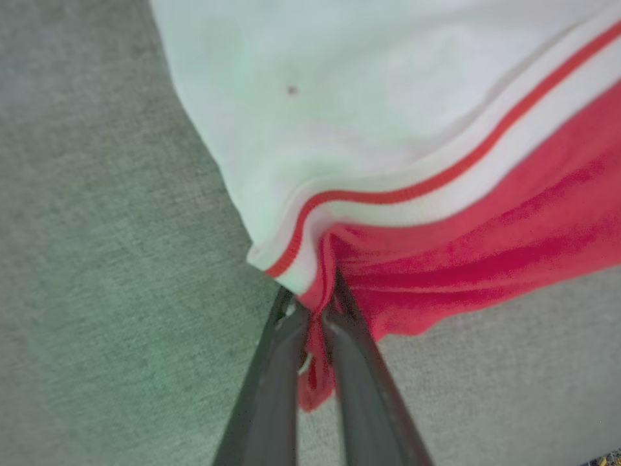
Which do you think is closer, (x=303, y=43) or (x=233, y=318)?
(x=303, y=43)

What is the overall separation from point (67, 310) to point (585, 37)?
0.160m

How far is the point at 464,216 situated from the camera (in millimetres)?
87

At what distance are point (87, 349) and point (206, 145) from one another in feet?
0.213

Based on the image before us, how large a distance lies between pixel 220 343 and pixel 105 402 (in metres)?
0.039

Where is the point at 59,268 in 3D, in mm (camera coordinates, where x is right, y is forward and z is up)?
(-64, 79, -9)

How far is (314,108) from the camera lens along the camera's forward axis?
0.072m

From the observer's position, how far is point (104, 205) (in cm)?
7.6

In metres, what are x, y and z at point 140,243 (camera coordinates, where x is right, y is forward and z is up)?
(-0.043, 0.079, -0.003)

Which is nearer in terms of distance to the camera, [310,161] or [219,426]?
[310,161]

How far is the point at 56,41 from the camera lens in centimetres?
6.6

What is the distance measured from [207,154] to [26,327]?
0.222 ft

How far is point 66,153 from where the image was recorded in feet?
0.237

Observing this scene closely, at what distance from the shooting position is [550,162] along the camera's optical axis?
0.090 metres

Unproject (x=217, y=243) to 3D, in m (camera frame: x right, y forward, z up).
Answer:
(-0.025, 0.082, -0.003)

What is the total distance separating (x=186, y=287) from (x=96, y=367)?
0.118ft

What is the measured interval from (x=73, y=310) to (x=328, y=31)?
0.094 m

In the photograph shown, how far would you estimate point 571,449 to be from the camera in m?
0.141

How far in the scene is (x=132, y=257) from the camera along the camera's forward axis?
8.0 cm

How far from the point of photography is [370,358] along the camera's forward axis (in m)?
0.065
